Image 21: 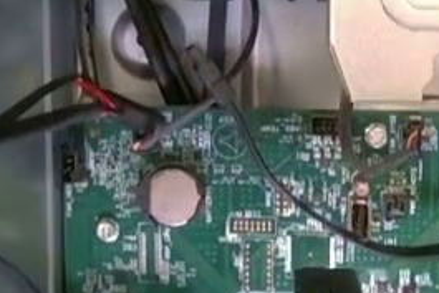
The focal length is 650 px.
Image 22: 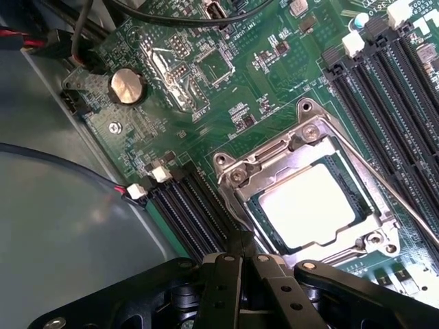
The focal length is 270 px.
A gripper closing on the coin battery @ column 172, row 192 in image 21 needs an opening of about 0.02 m.
